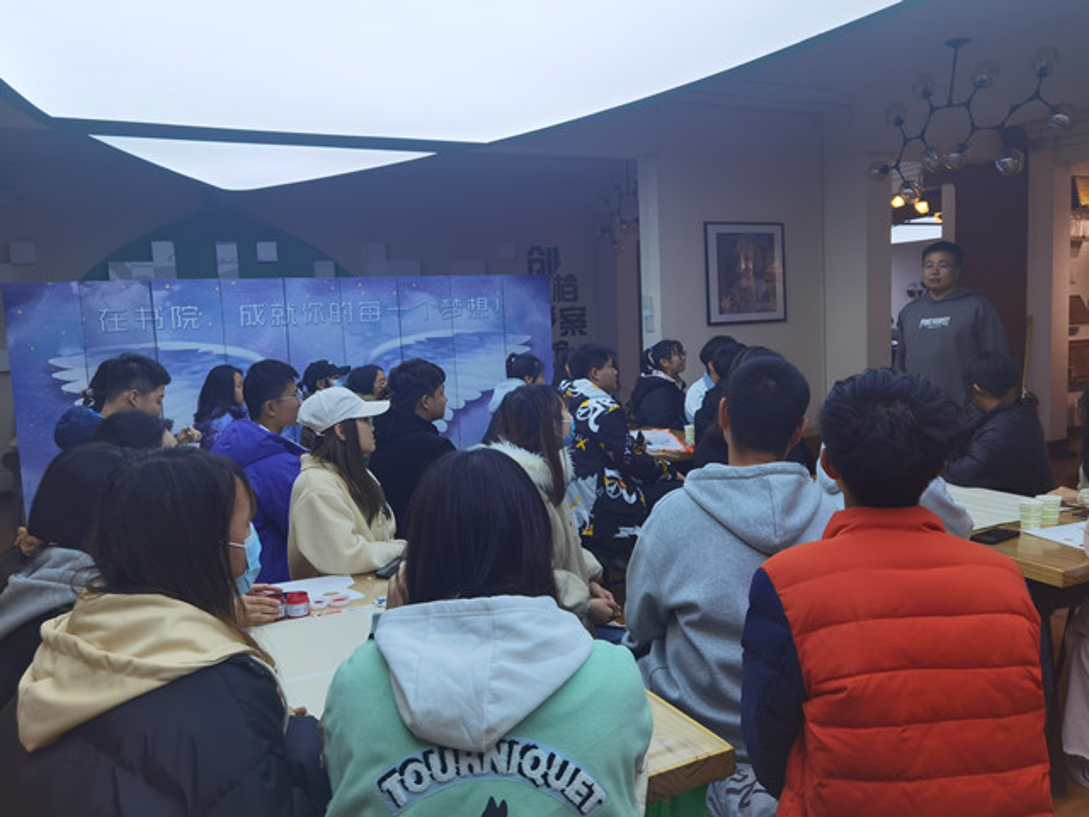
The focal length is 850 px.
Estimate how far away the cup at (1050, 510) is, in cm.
252.0
